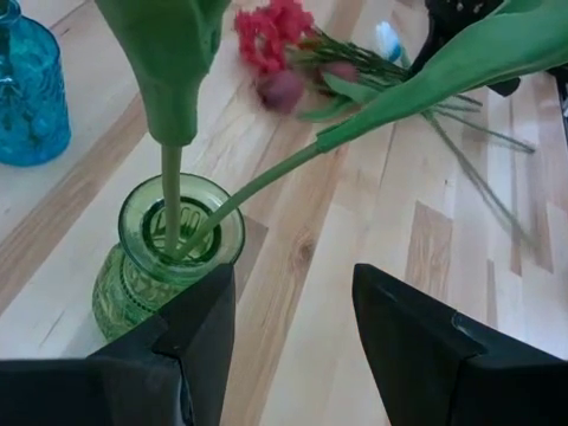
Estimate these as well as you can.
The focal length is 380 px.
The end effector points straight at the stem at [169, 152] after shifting 0.032m to the left and 0.038m up.
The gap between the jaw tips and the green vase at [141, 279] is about 0.064m.
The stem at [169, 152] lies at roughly 0.092m from the camera.
